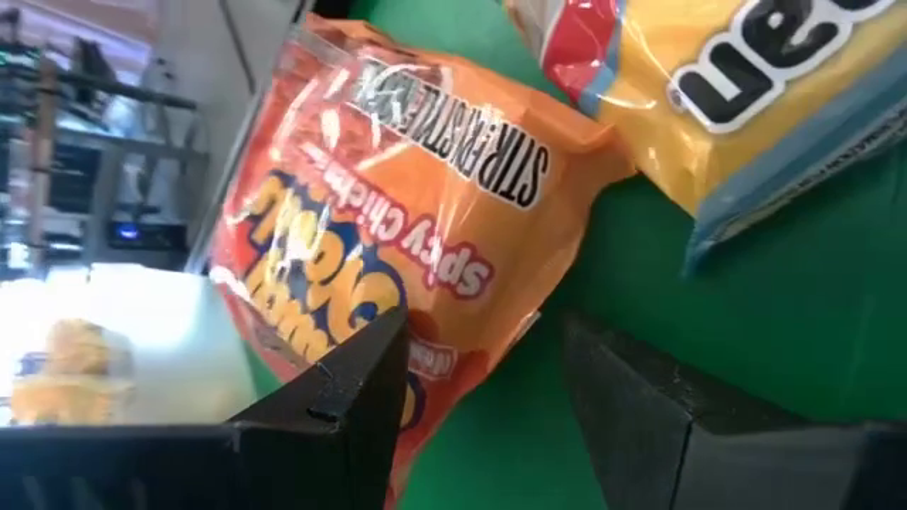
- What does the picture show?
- A gripper's dark fingers are near an orange spicy chicken packet on a green surface, with a yellow and blue packet beside it.
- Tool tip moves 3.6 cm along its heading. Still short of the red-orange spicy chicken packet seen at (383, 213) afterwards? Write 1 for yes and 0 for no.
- 0
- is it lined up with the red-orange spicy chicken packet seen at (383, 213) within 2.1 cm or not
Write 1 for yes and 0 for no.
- 0
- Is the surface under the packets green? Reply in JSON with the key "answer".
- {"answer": "yes"}
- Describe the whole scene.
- A shiny orange packet labelled "Stir Fry Style" lies on a green surface, with a yellow and blue packet partly in view at the top right. Two dark gripper fingers reach in from the bottom. The left side shows a blurry background with a pale, see-through container and some equipment.
